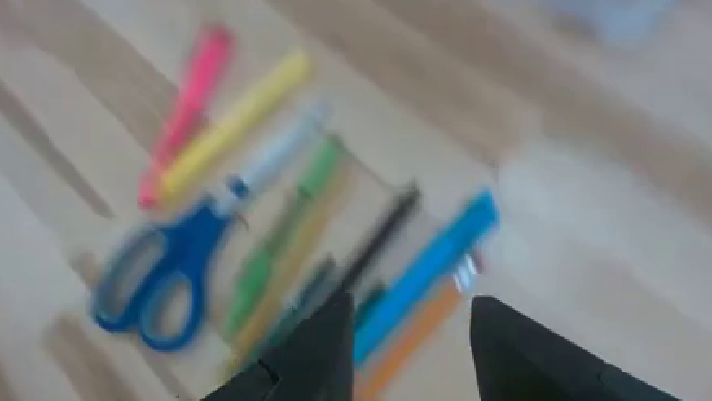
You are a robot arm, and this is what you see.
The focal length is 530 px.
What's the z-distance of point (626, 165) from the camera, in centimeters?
Approx. 29.1 cm
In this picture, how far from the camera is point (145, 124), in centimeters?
Approx. 37.6 cm
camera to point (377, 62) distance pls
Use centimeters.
Approx. 35.1 cm
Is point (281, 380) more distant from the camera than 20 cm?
No
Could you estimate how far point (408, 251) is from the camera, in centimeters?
Approx. 30.2 cm
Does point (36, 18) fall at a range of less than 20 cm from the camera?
No
